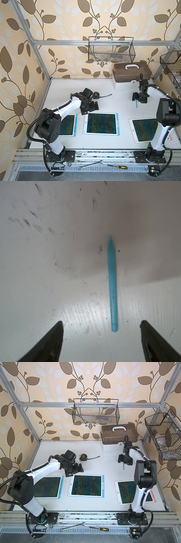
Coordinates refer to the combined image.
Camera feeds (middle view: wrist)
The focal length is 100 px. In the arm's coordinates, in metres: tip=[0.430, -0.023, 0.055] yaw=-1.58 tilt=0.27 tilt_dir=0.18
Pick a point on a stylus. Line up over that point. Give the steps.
Stylus: at (112, 282)
Going straight down, the gripper lands at: (101, 305)
Offset right in the picture ≈ 0.014 m
Offset up in the picture ≈ 0.030 m
Picture right, in the arm's axes = (cos(yaw), sin(yaw)) = (cos(-1.58), sin(-1.58)) = (-0.009, -1.000)
Picture up, in the arm's axes = (-sin(yaw), cos(yaw)) = (1.000, -0.009)
Move = offset right × picture right + offset up × picture up = 0.014 × (-0.009, -1.000) + 0.030 × (1.000, -0.009) = (0.030, -0.014) m
New position = tip + move = (0.430, -0.023) + (0.030, -0.014) = (0.460, -0.037) m
Distance to move = √(0.030² + (-0.014)²) = 0.033 m
Lined up to begin with (within 0.02 m)? 0.033 ≥ 0.02, so no
